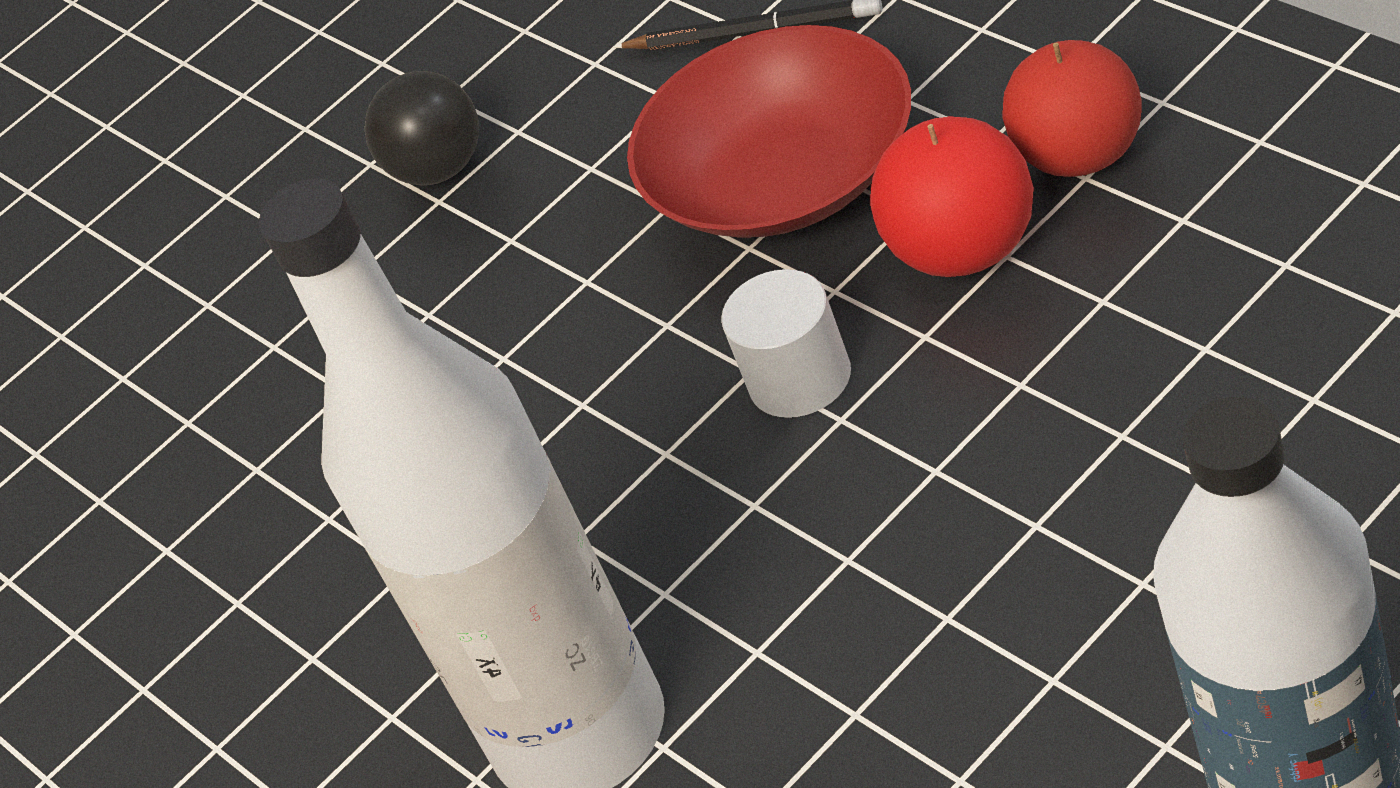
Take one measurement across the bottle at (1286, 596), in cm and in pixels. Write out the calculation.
Physical size ~ 6.8 cm
Endpoints: (1163, 619), (1372, 581)
Size in pixels = sqrt((1372 - 1163)**2 + (619 - 581)**2) = 212 px
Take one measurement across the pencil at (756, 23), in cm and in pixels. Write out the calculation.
Physical size ~ 14.1 cm
Endpoints: (613, 46), (881, 4)
Size in pixels = sqrt((881 - 613)**2 + (46 - 4)**2) = 271 px
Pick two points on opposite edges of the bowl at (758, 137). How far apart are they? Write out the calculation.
Physical size ~ 13.8 cm
Endpoints: (637, 190), (906, 74)
Size in pixels = sqrt((906 - 637)**2 + (190 - 74)**2) = 293 px
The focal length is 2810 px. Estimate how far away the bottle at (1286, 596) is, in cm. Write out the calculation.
Depth = focal length * physical size / size in pixels = 2810 * 6.8 / 212 = 90.1 cm
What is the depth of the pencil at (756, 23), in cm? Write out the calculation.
Depth = focal length * physical size / size in pixels = 2810 * 14.1 / 271 = 146.2 cm
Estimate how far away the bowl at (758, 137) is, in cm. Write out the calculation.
Depth = focal length * physical size / size in pixels = 2810 * 13.8 / 293 = 132.3 cm
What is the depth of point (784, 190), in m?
1.331
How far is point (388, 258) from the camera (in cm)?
138.5
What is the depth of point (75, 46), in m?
1.585
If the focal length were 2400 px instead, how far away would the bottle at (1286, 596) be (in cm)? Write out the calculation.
Depth = focal length * physical size / size in pixels = 2400 * 6.8 / 212 = 77.0 cm
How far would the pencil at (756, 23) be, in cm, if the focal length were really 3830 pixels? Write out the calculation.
Depth = focal length * physical size / size in pixels = 3830 * 14.1 / 271 = 199.3 cm
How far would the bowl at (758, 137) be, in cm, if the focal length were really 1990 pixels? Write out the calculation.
Depth = focal length * physical size / size in pixels = 1990 * 13.8 / 293 = 93.7 cm
